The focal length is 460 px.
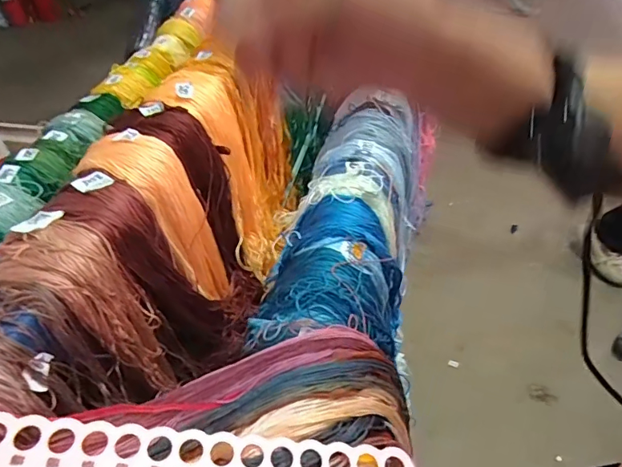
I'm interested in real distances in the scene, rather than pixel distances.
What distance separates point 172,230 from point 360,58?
0.790ft

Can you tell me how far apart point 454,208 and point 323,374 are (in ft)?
5.255

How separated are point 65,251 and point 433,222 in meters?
1.624

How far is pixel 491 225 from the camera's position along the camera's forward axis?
1778 mm

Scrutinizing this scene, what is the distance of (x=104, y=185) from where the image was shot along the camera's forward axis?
0.352 metres

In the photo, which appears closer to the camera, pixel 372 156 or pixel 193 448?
pixel 193 448

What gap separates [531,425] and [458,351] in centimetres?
26.9

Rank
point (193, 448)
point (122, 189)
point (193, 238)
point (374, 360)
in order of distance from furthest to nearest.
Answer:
point (193, 238)
point (122, 189)
point (374, 360)
point (193, 448)

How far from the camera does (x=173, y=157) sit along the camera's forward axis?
399 millimetres

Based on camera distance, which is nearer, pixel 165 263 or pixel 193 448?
pixel 193 448

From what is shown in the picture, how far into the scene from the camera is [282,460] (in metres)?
0.245

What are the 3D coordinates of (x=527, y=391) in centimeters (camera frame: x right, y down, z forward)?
(62.4, 45.5, 132.6)

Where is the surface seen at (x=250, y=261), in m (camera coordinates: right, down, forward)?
(-0.070, 0.033, 0.534)

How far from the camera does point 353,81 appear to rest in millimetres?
239

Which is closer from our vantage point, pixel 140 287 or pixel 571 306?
pixel 140 287

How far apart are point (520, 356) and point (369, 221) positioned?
3.944ft

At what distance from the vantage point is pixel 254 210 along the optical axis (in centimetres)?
55.4

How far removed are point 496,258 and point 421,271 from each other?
0.520 meters

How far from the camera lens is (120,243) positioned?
34.4 cm

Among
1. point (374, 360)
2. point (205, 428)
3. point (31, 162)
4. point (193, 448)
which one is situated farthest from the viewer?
point (31, 162)

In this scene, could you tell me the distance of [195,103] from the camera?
0.451 meters

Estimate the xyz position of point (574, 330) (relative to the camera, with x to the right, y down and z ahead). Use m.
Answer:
(0.803, 0.295, 1.406)

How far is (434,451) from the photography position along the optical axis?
47.10 inches
